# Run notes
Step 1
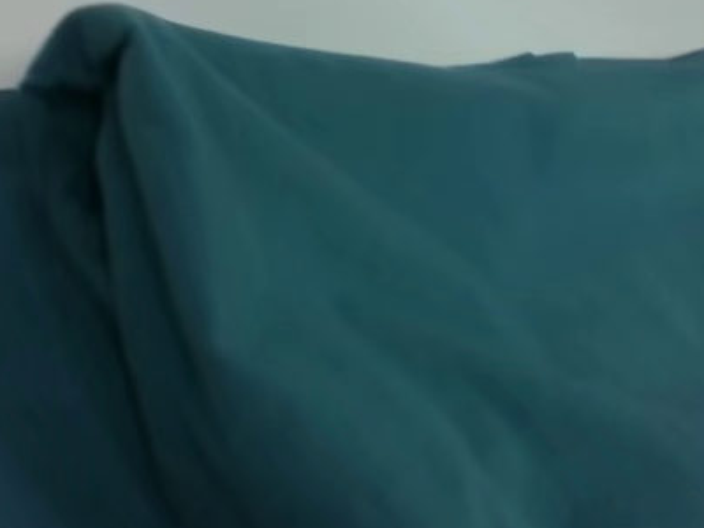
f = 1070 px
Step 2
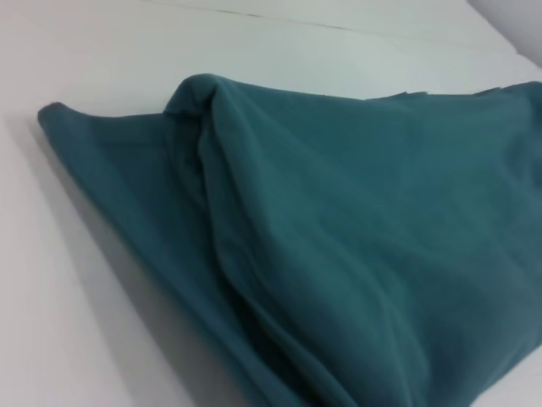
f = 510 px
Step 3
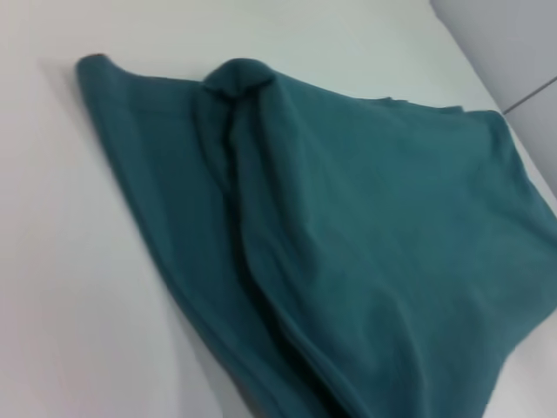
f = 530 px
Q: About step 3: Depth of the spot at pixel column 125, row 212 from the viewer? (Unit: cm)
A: 22.6
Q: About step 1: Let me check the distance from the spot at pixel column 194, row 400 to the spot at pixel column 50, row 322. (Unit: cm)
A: 4.2
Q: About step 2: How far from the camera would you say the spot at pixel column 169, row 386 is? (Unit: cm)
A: 20.5
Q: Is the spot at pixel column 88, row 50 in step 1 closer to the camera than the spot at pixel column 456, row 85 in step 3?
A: yes
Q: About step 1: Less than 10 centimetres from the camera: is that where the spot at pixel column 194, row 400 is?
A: no
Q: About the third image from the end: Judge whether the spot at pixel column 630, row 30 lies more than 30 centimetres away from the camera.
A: yes
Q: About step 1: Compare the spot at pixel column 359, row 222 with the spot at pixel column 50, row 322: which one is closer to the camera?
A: spot at pixel column 50, row 322
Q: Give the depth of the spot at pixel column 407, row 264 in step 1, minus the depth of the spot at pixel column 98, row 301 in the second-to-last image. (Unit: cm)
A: 10.9
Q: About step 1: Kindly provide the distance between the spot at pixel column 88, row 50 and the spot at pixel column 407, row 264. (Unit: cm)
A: 11.3
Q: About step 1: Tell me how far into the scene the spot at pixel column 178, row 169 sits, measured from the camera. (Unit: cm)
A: 26.2
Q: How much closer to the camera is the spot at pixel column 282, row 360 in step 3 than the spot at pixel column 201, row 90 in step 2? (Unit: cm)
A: 4.4
